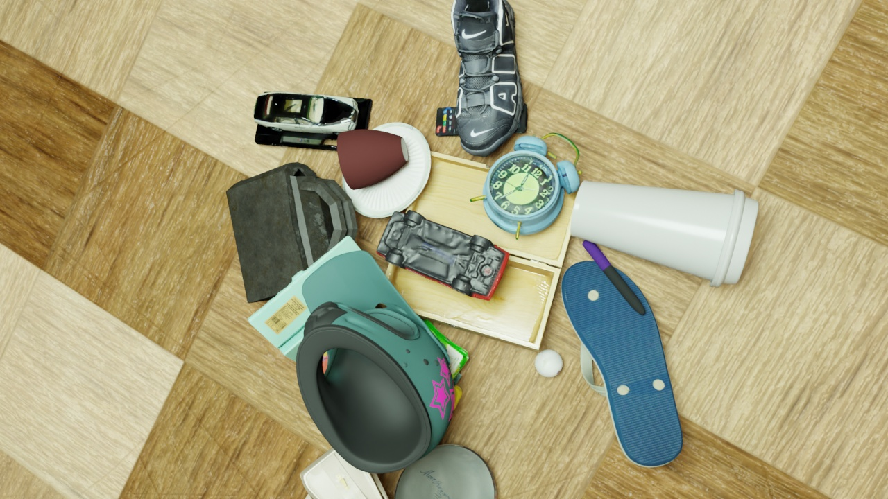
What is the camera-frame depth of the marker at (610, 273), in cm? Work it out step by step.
Edge pixels: (586, 240), (643, 314)
Physical span across the view ≈ 13.3 cm
Span in the image = sqrt((643 - 586)^2 + (314 - 240)^2) = 93 px
Focal length ≈ 640 px
Depth = focal length * physical span / span in the image = 640 * 13.3 / 93 = 91.5 cm
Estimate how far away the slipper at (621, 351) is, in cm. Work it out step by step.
Edge pixels: (594, 261), (651, 466)
Physical span across the view ≈ 29.8 cm
Span in the image = sqrt((651 - 594)^2 + (466 - 261)^2) = 213 px
Depth = focal length * physical span / span in the image = 640 * 29.8 / 213 = 89.5 cm
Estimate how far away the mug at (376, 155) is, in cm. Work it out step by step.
Edge pixels: (337, 156), (408, 156)
Physical span across the view ≈ 10.5 cm
Span in the image = 408 - 337 = 71 px
Depth = focal length * physical span / span in the image = 640 * 10.5 / 71 = 94.6 cm
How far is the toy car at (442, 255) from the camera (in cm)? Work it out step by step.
Edge pixels: (384, 230), (501, 277)
Physical span across the view ≈ 17.9 cm
Span in the image = sqrt((501 - 384)^2 + (277 - 230)^2) = 126 px
Depth = focal length * physical span / span in the image = 640 * 17.9 / 126 = 90.9 cm
